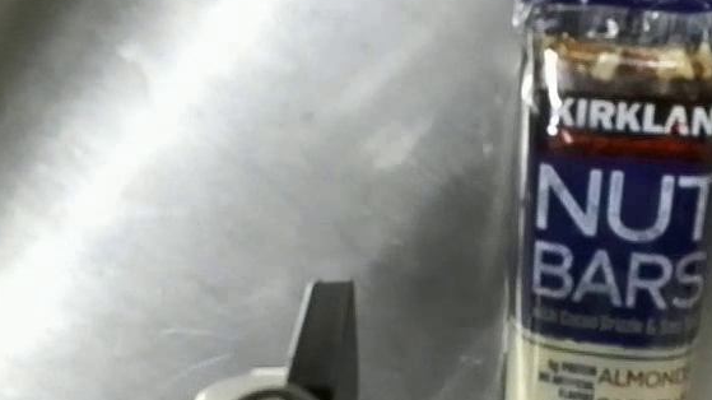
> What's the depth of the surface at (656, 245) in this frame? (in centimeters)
15.5 cm
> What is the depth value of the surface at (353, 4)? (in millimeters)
166 mm
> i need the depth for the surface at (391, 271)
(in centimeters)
18.0 cm
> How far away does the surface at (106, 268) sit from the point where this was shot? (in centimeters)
19.0 cm
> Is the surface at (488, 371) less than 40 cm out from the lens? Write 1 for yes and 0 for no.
1
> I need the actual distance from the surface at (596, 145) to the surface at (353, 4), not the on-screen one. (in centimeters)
5.0 cm
